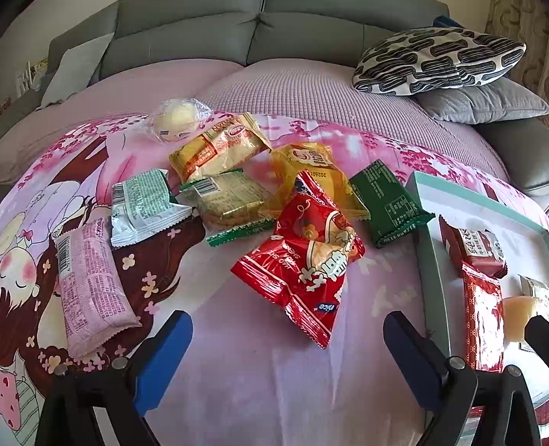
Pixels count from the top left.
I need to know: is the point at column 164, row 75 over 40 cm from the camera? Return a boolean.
true
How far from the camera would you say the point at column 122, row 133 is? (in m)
about 0.283 m
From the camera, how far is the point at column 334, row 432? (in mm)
about 90 mm
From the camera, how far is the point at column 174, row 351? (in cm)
about 8.2 cm
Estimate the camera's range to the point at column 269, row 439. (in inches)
about 3.5 in
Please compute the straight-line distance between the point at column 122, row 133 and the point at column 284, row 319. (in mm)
about 337 mm
